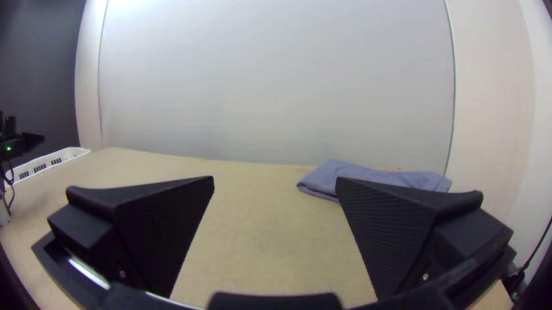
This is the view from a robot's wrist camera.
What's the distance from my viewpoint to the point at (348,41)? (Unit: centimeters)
Around 58.5 cm.
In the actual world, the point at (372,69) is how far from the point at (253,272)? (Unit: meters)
Around 0.652 m.
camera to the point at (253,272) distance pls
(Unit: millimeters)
Around 198 mm.
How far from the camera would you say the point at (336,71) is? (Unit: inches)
Around 24.2 in.
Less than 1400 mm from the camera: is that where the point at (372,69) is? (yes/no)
Yes.
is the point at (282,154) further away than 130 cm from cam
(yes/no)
No.
